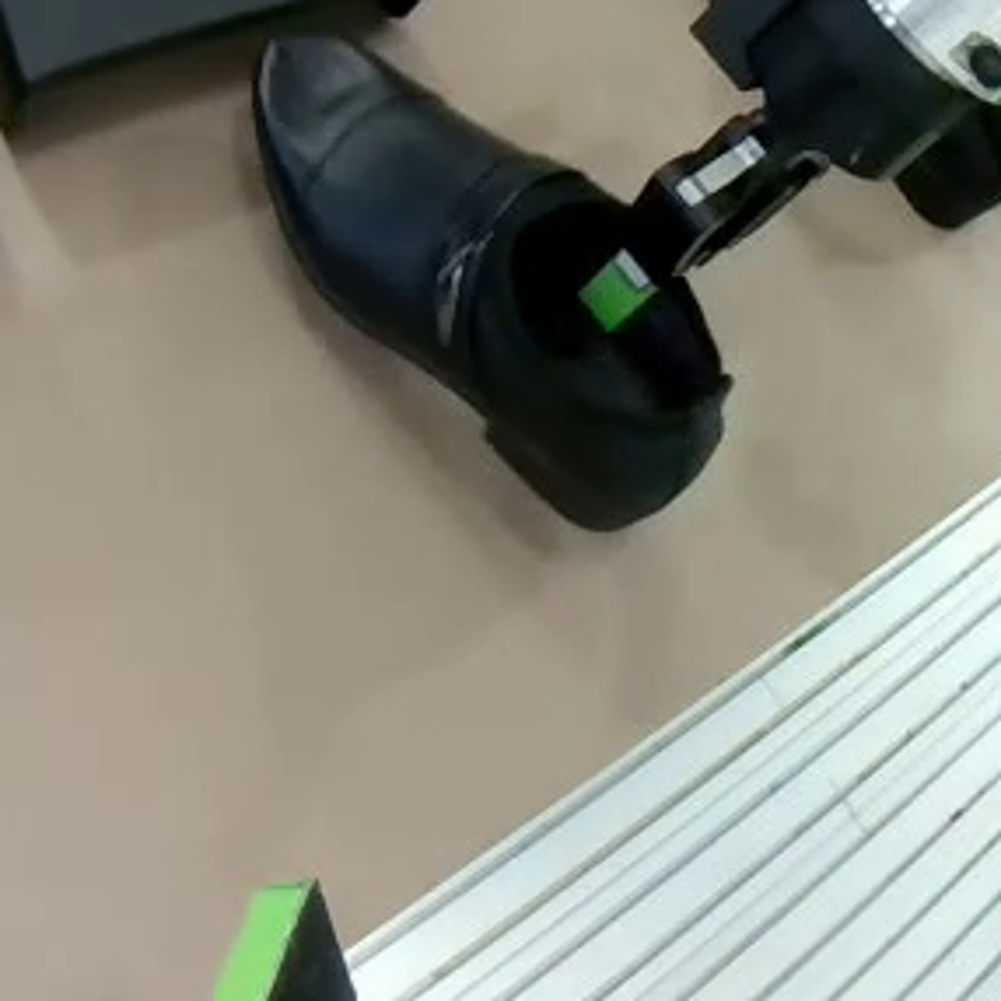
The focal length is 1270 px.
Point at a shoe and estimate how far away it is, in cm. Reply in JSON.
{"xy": [446, 239], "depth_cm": 48.4}
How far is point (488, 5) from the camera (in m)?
0.667
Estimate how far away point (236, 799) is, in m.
0.475
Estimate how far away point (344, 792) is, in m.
0.494
